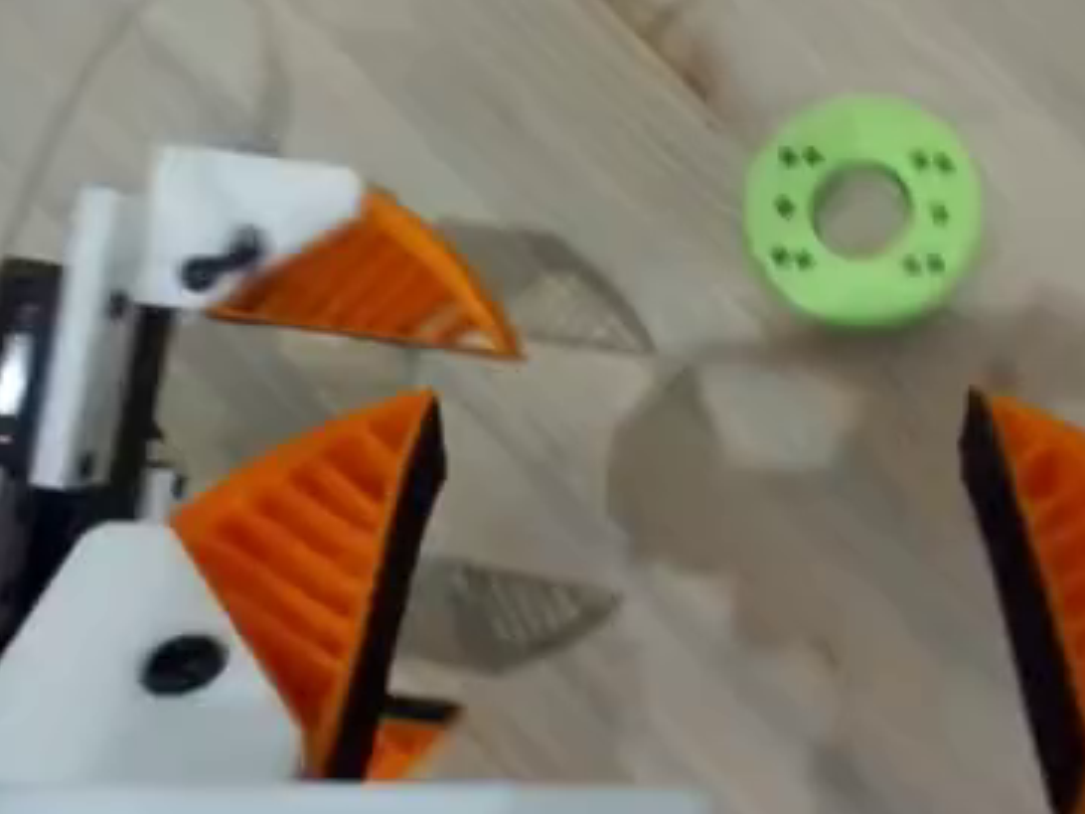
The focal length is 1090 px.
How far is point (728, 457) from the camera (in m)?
0.44
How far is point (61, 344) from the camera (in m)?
0.25
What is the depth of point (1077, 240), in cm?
42.1
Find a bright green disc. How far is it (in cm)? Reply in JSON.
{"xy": [856, 132], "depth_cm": 41.0}
